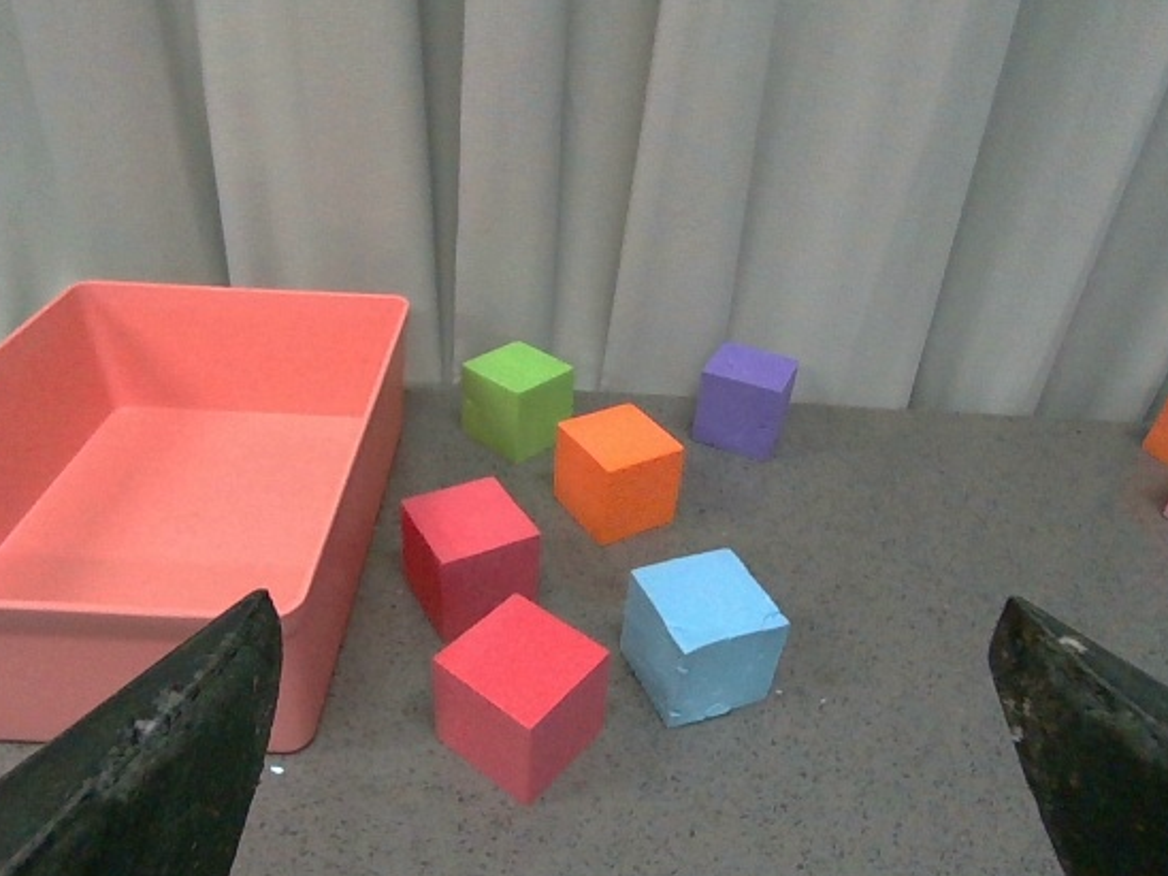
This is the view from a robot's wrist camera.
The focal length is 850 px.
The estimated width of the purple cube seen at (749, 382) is 6.4 centimetres.
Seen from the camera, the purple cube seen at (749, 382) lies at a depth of 62.7 centimetres.
